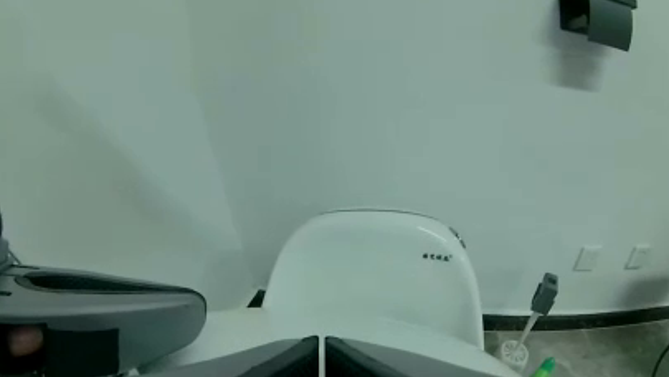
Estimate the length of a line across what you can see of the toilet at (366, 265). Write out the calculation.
Actual size ≈ 36.6 cm
Edges: (281, 250), (476, 286)
Size in pixels = √((476 - 281)² + (286 - 250)²) = 198 px
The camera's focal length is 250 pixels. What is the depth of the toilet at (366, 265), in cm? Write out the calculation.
Depth = focal length · actual size / size in pixels = 250 · 36.6 / 198 = 46.2 cm
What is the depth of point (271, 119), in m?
0.705
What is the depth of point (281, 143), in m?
0.731
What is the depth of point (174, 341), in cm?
9.4
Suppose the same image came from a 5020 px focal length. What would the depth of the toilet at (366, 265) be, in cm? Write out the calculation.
Depth = focal length · actual size / size in pixels = 5020 · 36.6 / 198 = 927.9 cm
